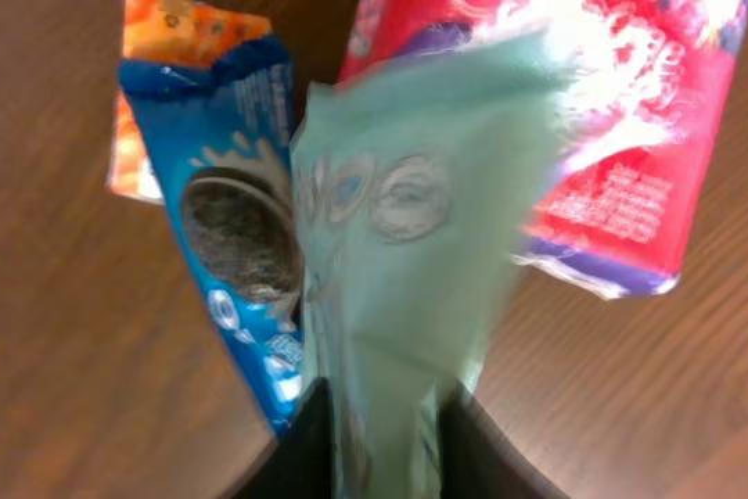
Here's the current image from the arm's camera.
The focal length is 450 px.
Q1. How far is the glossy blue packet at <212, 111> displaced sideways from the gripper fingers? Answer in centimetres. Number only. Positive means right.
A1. -5.7

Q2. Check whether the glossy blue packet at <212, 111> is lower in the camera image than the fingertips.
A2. no

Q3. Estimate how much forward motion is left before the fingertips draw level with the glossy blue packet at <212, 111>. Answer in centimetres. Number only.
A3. 9.1

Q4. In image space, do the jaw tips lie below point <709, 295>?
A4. yes

